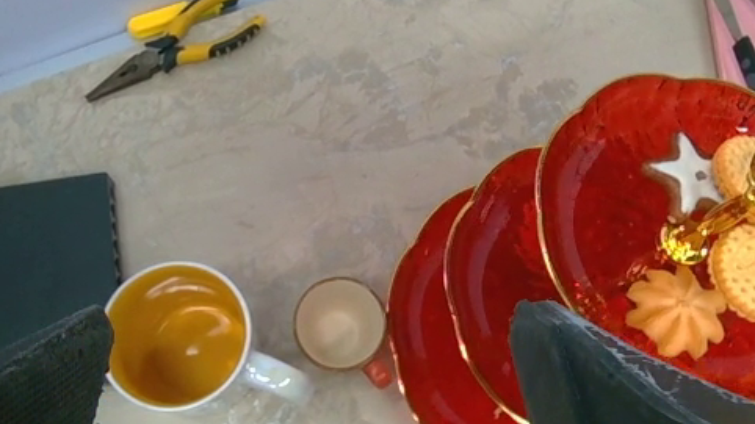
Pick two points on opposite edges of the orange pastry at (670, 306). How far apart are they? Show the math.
Real size ≈ 3.7 cm
Edges: (644, 281), (709, 342)
Size in pixels = √((709 − 644)² + (342 − 281)²) = 89 px
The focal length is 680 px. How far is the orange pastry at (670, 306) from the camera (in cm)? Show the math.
Depth = focal length × real size / size in pixels = 680 × 3.7 / 89 = 28.3 cm
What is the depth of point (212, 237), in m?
0.533
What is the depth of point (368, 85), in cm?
58.8
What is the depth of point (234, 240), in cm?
53.4
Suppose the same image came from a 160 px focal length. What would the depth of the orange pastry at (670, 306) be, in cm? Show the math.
Depth = focal length × real size / size in pixels = 160 × 3.7 / 89 = 6.7 cm
